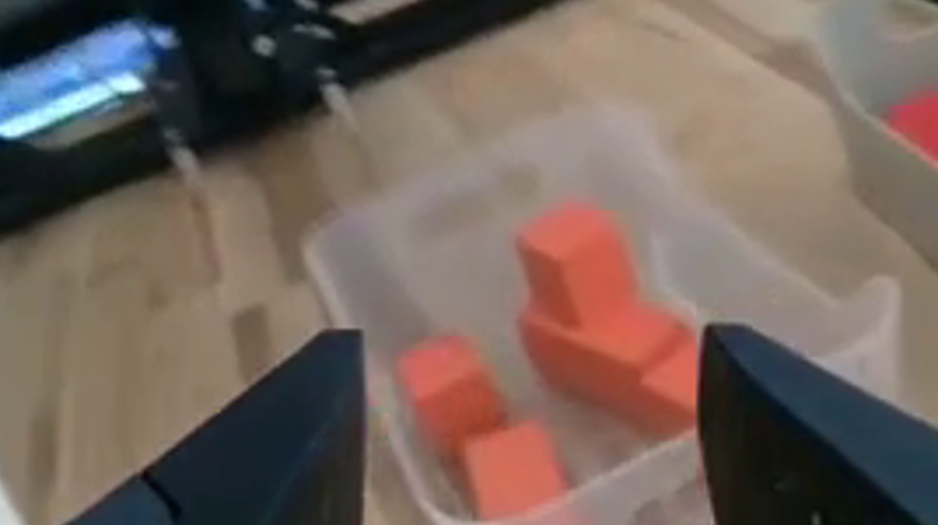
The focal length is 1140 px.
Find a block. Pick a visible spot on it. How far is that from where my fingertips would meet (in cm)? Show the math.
Where the fingertips would meet: pixel (546, 372), depth ~ 10.9 cm
Block: pixel (575, 257), depth ~ 39.3 cm
Forward = object depth - fingertip depth = 39.3 - 10.9 = 28.4 cm
Right of the fingertips ~ 3.8 cm
Down from the fingertips ~ 0.8 cm
Distance = sqrt(forward**2 + right**2 + down**2) = sqrt(28.4**2 + 3.8**2 + 0.8**2) = 28.7 cm
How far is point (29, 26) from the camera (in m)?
1.084
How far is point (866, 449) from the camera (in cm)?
7.8
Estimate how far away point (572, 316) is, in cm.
40.4
